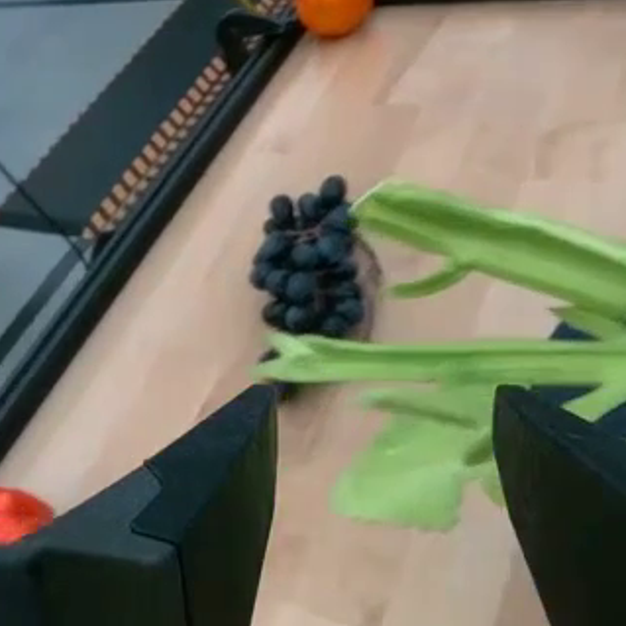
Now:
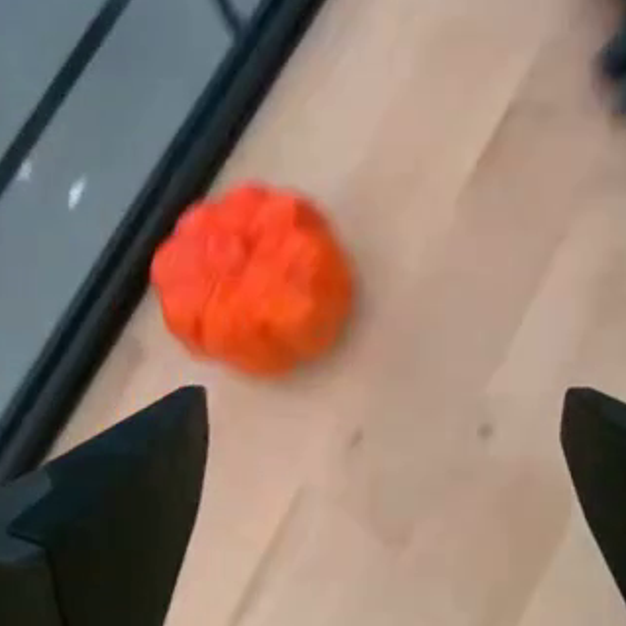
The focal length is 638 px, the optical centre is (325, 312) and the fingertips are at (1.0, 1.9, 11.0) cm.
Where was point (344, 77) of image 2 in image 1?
[94, 393]
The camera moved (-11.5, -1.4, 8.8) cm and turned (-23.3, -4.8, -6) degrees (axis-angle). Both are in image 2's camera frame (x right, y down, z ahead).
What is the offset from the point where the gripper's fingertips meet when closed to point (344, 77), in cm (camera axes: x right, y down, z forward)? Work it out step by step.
Match in image 1: (94, 393)
Lens distortion: small
Without the rotation = (94, 393) rotated by (23.3, 4.8, 6) degrees = (152, 107)
Parallax in x = 152 - 344 = -192 px
Pixels from centre = 152 - 325 = -173 px
Depth = (focal length · move right - pixels from centre · move ahead) / parallax = (638 · (-11.5) - (-173) · 8.8) / (-192) = (-7337 - (-1522.4)) / (-192) = -5814.6 / (-192) = 30.3 cm
Right of the camera = (x - centre x) · depth / focal length = (344 - 325) · 30.3 / 638 = 0.9 cm
Down from the camera = (y - centre y) · depth / focal length = (77 - 312) · 30.3 / 638 = -11.2 cm
Offset = (right, down, depth) - fingertips = (0.9, -11.2, 30.3) - (1.0, 1.9, 11.0) = (-0.1, -13.1, 19.3) cm
Between the fingers? no
